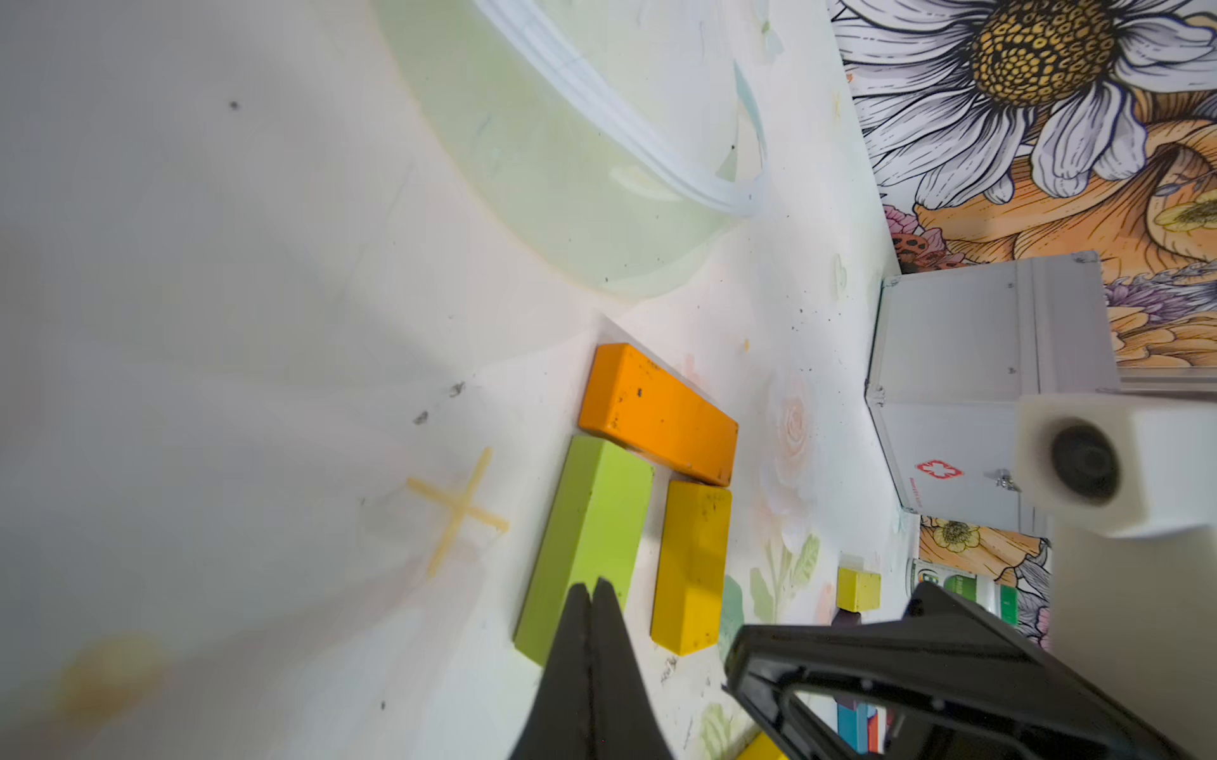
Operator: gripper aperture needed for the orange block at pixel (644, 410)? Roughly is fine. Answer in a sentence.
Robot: For the orange block at pixel (644, 410), the width is 3 cm.
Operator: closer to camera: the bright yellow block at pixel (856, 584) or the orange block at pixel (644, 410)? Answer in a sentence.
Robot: Comparing the bright yellow block at pixel (856, 584) and the orange block at pixel (644, 410), the smaller distance from the camera belongs to the orange block.
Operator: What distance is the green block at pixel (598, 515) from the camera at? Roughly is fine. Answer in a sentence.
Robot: The distance from the camera to the green block at pixel (598, 515) comes out to 13 cm.
